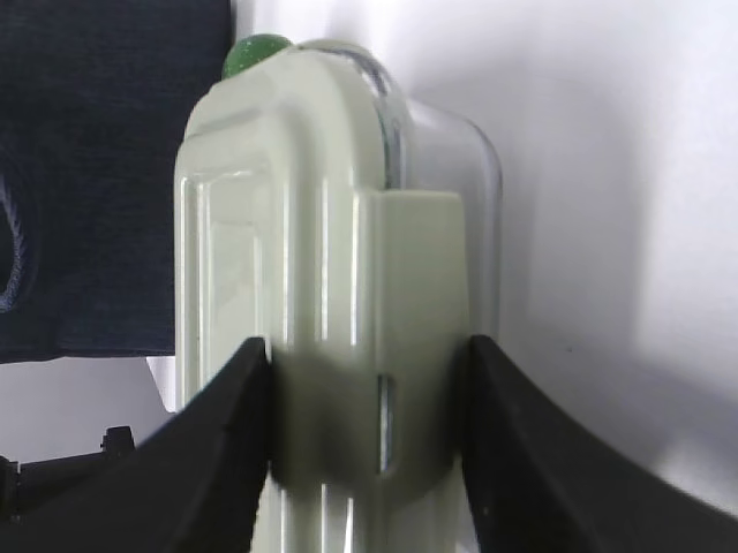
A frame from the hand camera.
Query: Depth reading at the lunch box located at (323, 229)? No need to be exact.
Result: 94 mm
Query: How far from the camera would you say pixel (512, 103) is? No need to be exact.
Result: 135 mm
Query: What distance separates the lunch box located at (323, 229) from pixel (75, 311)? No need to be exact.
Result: 300 mm
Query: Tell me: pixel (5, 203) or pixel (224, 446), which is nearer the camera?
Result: pixel (224, 446)
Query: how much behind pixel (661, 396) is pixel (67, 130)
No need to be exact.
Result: 196 mm
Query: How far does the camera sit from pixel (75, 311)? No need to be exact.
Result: 340 mm
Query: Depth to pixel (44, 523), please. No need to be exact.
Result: 60 mm
